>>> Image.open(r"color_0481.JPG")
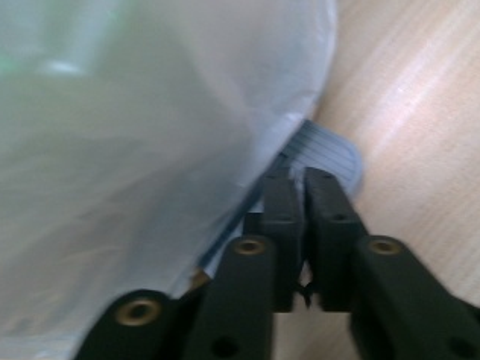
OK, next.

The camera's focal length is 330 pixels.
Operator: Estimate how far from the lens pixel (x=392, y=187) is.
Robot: 4.6 in
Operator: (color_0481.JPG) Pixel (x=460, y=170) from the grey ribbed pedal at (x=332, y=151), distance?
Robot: 1.9 in
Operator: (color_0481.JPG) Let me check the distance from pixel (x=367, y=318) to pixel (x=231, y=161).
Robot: 2.1 in
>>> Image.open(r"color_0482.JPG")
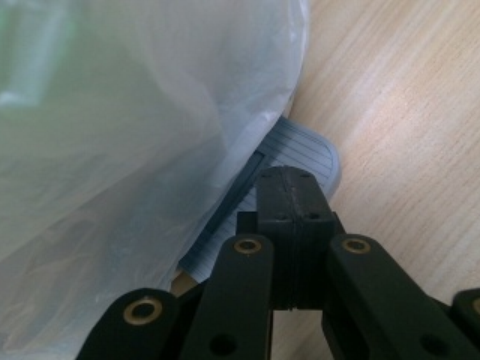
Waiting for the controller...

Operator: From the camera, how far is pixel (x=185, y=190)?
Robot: 3.5 in
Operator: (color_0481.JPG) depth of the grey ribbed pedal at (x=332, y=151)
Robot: 4.0 in
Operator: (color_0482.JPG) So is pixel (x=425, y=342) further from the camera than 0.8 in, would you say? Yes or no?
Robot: yes
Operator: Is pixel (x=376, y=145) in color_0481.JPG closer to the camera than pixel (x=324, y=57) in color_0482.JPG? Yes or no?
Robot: yes
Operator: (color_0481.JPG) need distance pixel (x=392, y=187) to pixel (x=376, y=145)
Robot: 0.8 in
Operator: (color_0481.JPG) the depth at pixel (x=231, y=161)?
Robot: 3.7 in
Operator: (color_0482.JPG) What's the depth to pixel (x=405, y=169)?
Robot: 4.4 in
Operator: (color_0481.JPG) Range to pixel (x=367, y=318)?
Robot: 2.4 in
